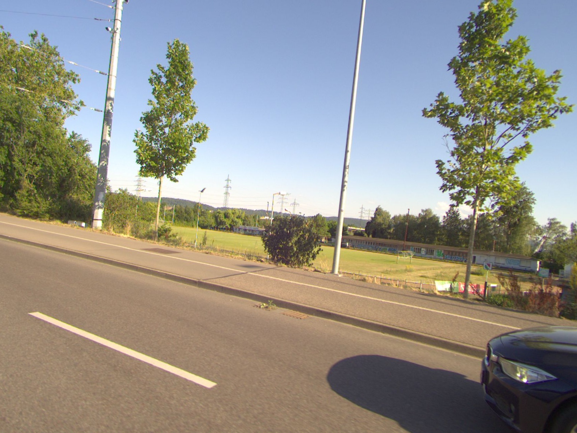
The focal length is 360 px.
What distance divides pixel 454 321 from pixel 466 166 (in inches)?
216

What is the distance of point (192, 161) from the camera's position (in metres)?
15.5

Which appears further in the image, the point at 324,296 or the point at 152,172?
the point at 152,172

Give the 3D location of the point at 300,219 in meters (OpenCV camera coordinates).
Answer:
(0.41, 0.13, 13.21)

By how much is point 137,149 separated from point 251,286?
10.0 meters

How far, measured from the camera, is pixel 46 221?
18371 millimetres

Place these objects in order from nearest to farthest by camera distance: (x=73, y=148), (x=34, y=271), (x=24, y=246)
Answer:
(x=34, y=271), (x=24, y=246), (x=73, y=148)

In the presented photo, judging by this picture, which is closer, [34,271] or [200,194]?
[34,271]

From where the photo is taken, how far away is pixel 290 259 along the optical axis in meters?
13.0

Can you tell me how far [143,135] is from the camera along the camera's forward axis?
15796mm

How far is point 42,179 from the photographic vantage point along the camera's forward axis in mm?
21136

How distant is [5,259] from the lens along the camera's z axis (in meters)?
8.11

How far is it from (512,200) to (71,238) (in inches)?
586

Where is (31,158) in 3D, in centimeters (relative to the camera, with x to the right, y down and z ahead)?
(-1824, -394, 2448)

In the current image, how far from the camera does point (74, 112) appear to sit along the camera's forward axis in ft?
97.3

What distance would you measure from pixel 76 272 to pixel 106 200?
49.1ft

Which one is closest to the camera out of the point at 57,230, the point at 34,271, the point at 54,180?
the point at 34,271

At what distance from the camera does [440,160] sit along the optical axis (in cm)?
1108

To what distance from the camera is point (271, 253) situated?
13.3m

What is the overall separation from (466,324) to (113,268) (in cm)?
814

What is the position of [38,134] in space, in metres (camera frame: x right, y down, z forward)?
(-18.21, -5.70, 25.13)

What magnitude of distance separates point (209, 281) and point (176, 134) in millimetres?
10796

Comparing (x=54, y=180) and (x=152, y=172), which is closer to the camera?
(x=152, y=172)
